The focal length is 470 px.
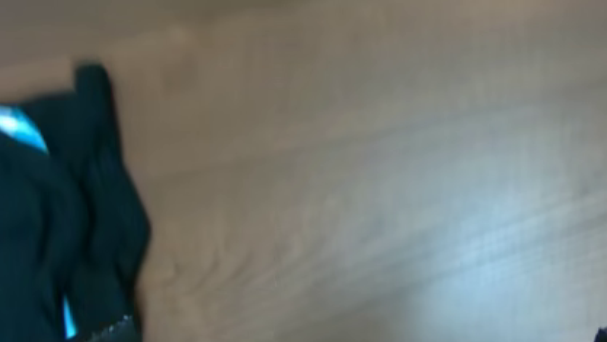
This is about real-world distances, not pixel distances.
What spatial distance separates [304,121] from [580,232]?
25.9 cm

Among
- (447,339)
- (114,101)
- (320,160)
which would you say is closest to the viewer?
(447,339)

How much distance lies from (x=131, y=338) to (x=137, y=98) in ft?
1.427

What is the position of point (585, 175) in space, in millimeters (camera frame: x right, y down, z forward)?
(238, 4, 370)

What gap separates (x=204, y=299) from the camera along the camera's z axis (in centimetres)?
41.8

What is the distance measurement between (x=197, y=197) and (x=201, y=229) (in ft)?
0.101

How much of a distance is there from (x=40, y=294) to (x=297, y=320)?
0.648 ft

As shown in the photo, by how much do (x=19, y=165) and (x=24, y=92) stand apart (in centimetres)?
10.9

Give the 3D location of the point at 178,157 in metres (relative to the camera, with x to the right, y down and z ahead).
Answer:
(-0.116, -0.012, 0.467)

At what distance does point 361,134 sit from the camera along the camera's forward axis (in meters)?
0.430

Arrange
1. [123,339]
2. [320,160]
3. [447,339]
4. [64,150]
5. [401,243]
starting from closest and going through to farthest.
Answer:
[123,339] < [447,339] < [401,243] < [320,160] < [64,150]

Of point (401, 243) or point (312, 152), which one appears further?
point (312, 152)

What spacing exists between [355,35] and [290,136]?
12.0cm

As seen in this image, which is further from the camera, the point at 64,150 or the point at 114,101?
the point at 114,101

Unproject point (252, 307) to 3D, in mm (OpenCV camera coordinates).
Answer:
(-42, 115, 406)

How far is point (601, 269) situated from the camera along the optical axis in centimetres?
34.6

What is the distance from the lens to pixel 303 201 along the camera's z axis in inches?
16.68

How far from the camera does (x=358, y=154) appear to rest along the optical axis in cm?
42.5

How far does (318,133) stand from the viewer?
1.446ft

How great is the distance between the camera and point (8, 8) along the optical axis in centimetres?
47.7

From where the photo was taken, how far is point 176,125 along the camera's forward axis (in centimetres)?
47.8

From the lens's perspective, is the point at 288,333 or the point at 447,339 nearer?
the point at 447,339

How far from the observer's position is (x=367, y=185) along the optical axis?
41.4 cm
